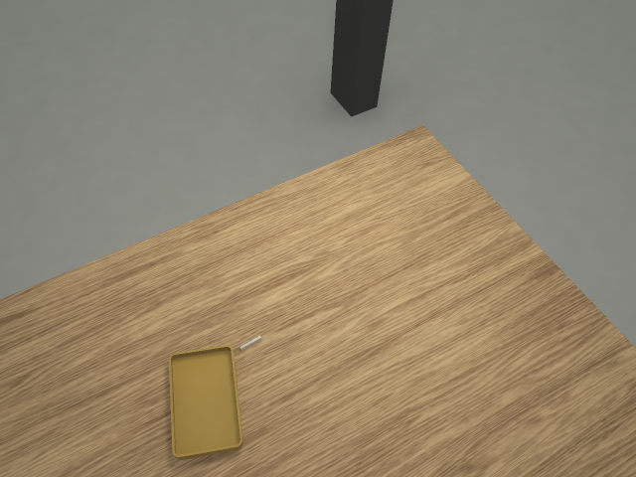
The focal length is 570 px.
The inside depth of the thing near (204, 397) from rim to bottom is 13 millimeters.
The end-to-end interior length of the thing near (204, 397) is 147 millimeters.
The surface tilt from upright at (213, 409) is 90 degrees.
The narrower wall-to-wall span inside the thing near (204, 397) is 89 millimeters.
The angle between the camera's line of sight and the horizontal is 55 degrees.
